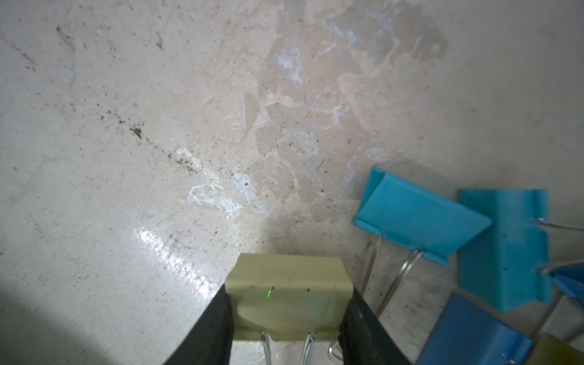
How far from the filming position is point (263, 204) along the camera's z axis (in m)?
0.120

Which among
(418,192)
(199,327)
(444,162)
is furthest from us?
(444,162)

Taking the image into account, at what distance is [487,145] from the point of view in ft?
0.375

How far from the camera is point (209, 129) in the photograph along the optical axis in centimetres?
12.3

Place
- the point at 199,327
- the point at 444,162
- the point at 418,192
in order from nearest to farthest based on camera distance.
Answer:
1. the point at 199,327
2. the point at 418,192
3. the point at 444,162

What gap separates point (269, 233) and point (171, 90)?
10.0 centimetres

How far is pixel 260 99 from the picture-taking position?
122 millimetres

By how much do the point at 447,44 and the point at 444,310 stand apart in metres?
0.140

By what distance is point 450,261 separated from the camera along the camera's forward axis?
0.115m

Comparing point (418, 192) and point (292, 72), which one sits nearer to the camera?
point (418, 192)

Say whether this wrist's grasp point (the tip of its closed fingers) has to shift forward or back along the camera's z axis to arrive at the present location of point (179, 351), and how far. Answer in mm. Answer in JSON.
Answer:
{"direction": "back", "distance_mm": 36}

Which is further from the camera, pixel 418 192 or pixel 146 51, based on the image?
pixel 146 51

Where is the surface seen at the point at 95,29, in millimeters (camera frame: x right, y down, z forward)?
(-122, -89, 129)

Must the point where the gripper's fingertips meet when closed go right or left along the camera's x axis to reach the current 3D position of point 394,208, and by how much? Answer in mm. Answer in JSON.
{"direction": "right", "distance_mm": 51}

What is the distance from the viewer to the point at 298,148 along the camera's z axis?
120 mm

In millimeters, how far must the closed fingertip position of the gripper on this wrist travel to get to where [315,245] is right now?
32

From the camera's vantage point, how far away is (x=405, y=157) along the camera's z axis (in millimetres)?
117

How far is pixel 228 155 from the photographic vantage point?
0.401ft

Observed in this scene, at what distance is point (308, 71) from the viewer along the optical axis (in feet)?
0.396

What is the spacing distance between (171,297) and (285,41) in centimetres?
15.8

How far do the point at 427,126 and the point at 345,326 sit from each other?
0.106 meters

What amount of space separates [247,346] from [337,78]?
15.5 centimetres

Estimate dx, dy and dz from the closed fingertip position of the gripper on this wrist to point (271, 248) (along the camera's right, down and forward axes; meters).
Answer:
(-0.011, -0.014, 0.025)

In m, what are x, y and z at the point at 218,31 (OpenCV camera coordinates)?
(-0.042, -0.085, 0.124)

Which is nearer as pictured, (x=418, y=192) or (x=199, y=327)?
(x=199, y=327)

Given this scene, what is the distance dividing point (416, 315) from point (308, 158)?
10.3 centimetres

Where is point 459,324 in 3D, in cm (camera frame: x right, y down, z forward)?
(8.7, 6.8, 10.4)
